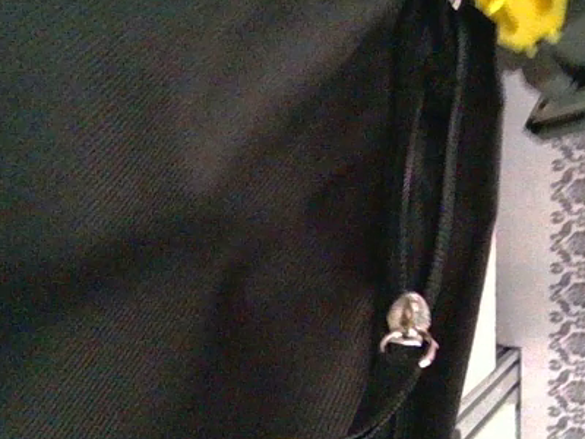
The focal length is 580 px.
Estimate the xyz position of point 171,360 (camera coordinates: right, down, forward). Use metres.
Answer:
(-0.031, 0.036, 0.146)

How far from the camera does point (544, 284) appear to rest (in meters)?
0.674

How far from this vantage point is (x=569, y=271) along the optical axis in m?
0.655

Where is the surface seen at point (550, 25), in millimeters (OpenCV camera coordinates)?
(79, -59, 177)

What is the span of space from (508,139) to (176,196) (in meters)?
0.611

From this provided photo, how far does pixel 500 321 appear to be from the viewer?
70.8cm

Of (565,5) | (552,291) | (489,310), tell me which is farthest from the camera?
(552,291)

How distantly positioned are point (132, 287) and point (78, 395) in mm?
29

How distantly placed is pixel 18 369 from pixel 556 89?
183mm

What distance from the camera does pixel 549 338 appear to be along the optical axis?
2.214 ft

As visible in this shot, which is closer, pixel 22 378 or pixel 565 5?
pixel 22 378

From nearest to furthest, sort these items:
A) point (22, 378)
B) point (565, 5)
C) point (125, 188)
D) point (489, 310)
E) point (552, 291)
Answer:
point (22, 378), point (125, 188), point (565, 5), point (489, 310), point (552, 291)

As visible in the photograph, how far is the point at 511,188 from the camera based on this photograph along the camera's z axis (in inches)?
27.08

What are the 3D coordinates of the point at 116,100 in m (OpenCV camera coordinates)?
(-0.042, -0.029, 0.142)

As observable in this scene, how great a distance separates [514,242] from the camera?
2.268 ft

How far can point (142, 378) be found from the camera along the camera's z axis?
0.139 m

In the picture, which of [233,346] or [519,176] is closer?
[233,346]

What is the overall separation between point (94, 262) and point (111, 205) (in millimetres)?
14

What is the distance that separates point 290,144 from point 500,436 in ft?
1.955

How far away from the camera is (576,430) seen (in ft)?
2.178

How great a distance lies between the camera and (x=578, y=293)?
65.2cm

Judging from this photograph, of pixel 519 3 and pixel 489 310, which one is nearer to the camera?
pixel 519 3

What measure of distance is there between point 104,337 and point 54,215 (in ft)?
0.100
